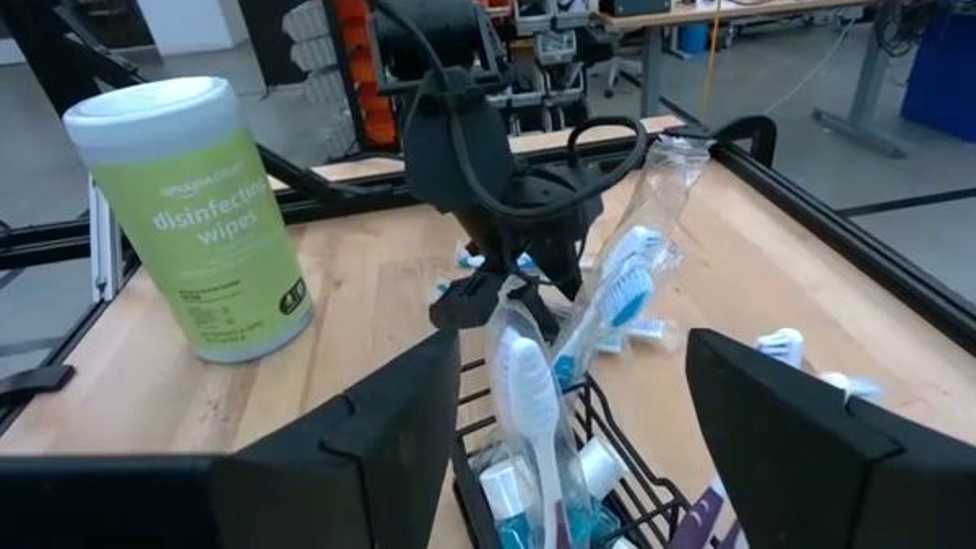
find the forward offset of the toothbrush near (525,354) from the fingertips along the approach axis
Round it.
About 4cm.
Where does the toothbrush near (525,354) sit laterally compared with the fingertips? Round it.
1cm to the left.
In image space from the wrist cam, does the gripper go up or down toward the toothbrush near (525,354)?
Down.
